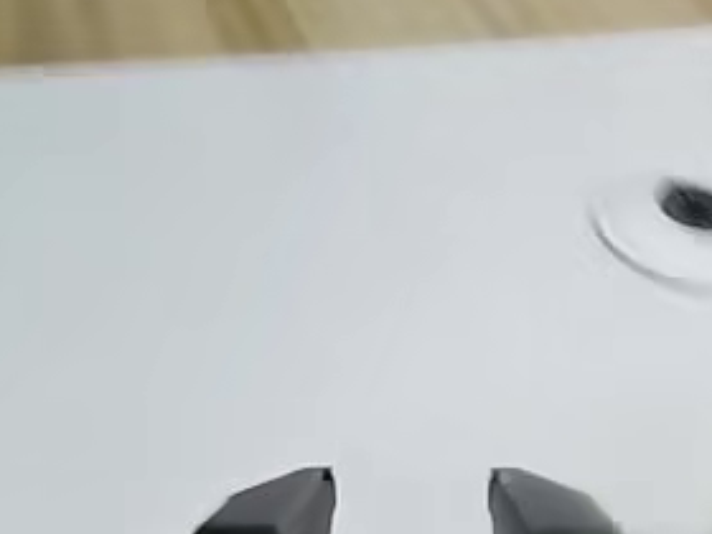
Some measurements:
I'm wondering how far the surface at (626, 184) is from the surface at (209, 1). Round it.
~0.19 m
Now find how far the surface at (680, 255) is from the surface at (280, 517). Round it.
~0.20 m
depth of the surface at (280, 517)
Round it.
~0.08 m
